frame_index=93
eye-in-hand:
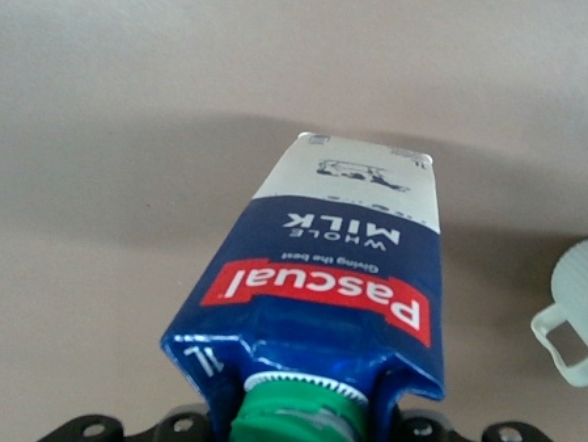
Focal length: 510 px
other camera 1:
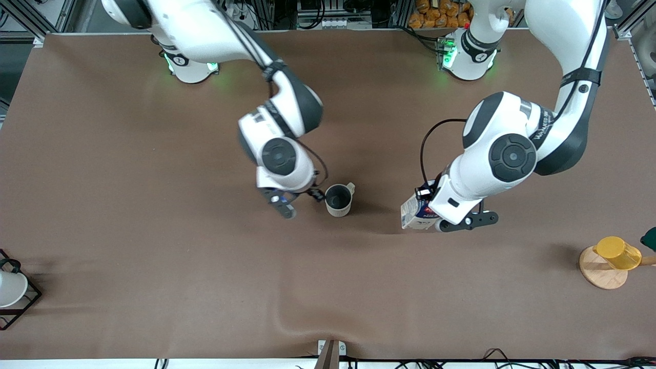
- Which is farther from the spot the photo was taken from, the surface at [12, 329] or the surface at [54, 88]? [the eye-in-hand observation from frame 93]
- the surface at [12, 329]
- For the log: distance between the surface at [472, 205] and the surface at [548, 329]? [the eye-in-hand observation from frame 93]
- about 0.128 m
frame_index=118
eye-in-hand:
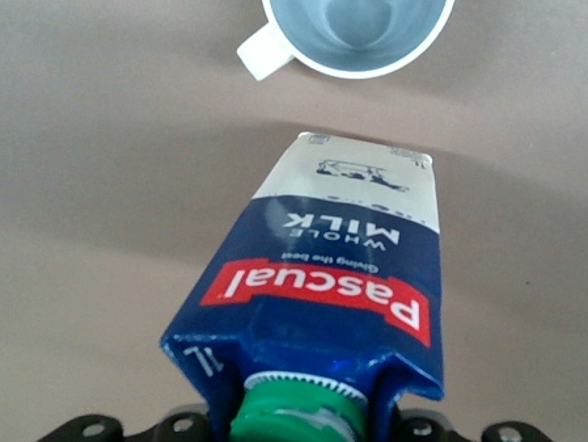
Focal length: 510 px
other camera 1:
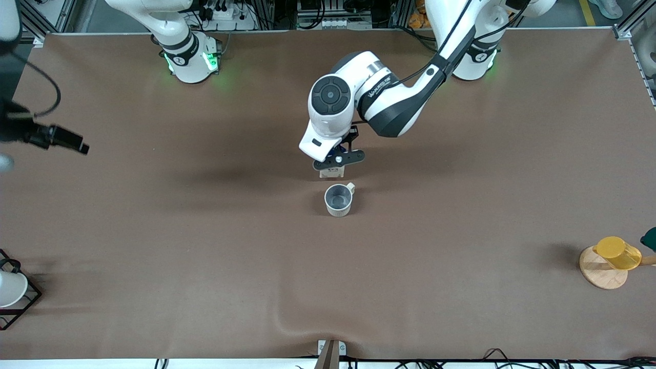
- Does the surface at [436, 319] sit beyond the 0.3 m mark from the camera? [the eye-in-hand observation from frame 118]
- nope
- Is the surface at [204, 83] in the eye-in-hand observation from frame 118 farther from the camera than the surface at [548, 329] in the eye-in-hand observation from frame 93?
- nope
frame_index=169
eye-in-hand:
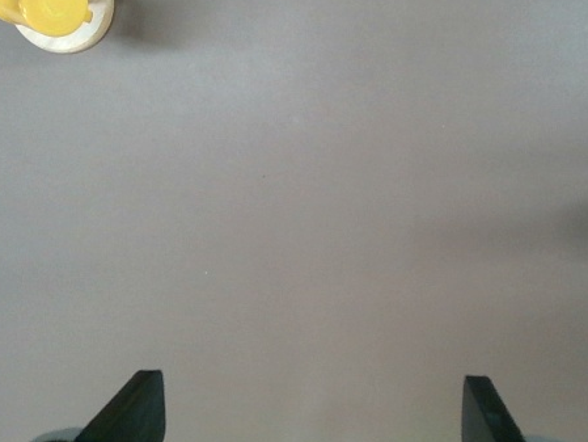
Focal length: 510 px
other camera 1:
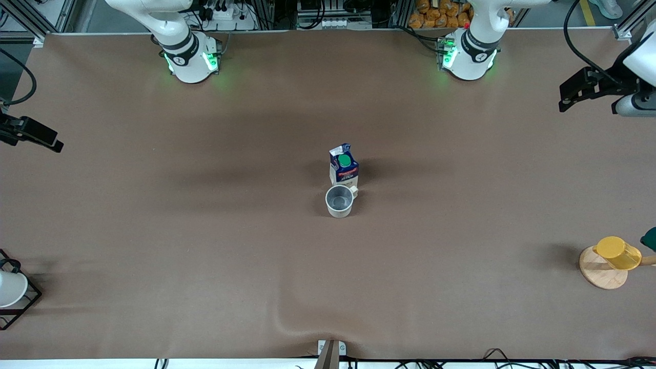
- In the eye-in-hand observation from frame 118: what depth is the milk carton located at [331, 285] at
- about 0.131 m
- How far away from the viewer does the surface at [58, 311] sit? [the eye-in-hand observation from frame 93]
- about 0.444 m
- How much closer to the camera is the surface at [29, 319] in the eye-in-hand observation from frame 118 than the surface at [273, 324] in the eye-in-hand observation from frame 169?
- 0.283 m
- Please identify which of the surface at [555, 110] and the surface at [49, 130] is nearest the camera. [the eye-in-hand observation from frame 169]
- the surface at [555, 110]
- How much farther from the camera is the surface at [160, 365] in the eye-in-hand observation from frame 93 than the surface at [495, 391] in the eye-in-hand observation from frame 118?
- 0.075 m
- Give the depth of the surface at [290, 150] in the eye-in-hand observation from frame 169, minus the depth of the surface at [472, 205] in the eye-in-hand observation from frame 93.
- 0.263 m
